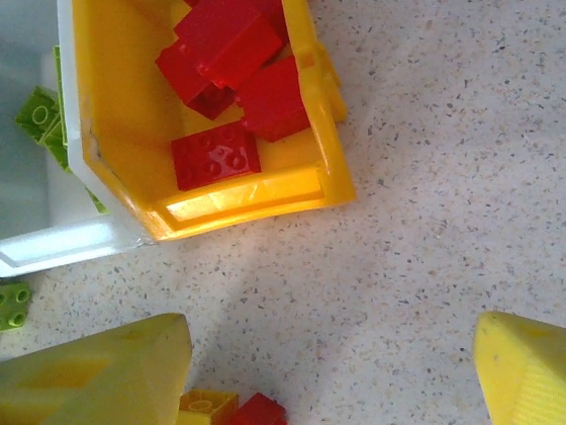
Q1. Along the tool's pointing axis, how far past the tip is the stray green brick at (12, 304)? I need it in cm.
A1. around 14.0 centimeters

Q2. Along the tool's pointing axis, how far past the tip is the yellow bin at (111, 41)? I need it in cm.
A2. around 15.8 centimeters

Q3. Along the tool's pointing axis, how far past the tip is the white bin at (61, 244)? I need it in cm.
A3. around 12.7 centimeters

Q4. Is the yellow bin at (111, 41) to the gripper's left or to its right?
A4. left

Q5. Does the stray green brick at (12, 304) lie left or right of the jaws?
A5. left

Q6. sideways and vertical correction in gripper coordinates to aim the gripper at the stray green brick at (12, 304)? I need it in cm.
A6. left by 22.1 centimeters and down by 12.3 centimeters

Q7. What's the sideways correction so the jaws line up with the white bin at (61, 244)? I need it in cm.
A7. left by 16.1 centimeters

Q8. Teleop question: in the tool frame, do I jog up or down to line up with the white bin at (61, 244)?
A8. down

